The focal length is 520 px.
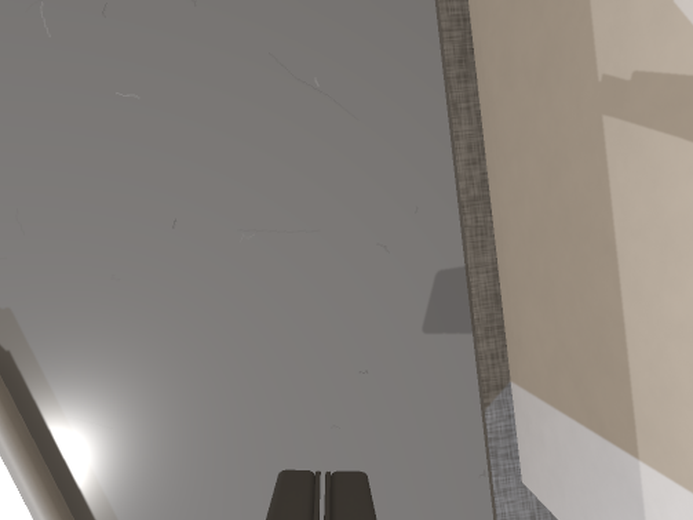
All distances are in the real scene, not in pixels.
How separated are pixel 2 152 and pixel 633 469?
796mm

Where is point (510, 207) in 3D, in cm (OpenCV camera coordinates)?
(31.8, -10.1, 101.0)

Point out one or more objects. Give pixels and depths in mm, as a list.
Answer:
- pen (25, 460): 183 mm

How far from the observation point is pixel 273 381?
200mm

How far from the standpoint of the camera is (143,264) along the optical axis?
0.195m

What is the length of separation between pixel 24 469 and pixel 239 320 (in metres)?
0.090

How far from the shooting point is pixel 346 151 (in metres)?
0.201

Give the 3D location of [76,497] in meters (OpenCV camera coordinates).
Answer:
(-0.101, 0.089, 0.194)

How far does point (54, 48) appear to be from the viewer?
19.2cm

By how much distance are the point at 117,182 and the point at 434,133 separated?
0.122 meters

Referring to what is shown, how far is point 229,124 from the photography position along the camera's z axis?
0.647ft

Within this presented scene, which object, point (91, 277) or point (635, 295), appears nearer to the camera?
point (91, 277)

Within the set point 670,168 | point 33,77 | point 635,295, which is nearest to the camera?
point 33,77

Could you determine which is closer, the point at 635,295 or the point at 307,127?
the point at 307,127

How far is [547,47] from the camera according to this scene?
79.8cm

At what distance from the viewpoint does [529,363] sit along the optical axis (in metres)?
1.006

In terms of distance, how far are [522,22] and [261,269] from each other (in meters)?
0.845

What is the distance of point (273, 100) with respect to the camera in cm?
19.9
